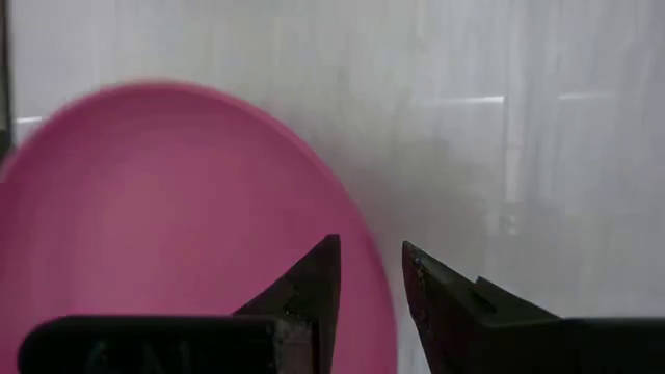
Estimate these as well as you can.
The nearer to the camera, of pixel (97, 126) and pixel (534, 136), is pixel (534, 136).
Of the pair pixel (241, 295) and pixel (624, 91), the one farther out is pixel (241, 295).
The distance from the camera to pixel (602, 85) is 12 cm.
The camera sees pixel (591, 88) at a depth of 12 cm.
